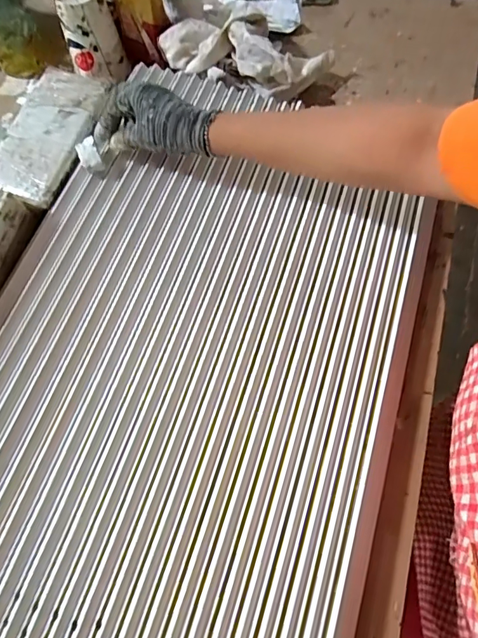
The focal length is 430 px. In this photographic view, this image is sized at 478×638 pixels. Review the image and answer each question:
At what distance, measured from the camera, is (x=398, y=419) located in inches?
18.90

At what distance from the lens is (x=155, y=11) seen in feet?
1.907

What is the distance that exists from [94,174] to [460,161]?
16.29 inches

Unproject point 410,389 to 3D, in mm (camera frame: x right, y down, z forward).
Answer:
(195, 79, 491)

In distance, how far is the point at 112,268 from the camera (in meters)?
0.553

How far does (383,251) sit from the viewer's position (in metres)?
0.525

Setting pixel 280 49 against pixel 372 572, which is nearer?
pixel 372 572

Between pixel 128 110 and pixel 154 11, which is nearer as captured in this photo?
pixel 128 110

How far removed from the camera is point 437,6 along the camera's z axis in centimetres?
69.0

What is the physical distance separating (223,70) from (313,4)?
0.809 ft

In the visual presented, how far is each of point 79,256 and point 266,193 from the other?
9.60 inches

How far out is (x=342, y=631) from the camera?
42.0 centimetres

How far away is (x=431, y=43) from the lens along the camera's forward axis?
0.663 meters

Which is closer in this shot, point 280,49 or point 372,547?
point 372,547

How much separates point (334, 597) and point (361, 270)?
35.4 cm

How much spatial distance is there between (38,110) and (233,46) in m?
0.275

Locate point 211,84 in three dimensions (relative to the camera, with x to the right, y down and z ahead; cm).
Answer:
(-3.8, -33.0, 59.5)

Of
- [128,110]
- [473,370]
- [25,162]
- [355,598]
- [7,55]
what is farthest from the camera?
[7,55]

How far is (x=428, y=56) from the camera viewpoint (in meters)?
0.658

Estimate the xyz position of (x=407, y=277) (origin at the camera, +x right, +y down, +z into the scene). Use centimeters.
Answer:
(21.0, -5.3, 53.0)

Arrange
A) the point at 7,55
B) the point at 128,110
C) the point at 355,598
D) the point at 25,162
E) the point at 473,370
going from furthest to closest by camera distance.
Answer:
the point at 7,55
the point at 25,162
the point at 128,110
the point at 355,598
the point at 473,370

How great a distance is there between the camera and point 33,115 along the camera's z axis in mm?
565

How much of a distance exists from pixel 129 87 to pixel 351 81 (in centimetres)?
35.8
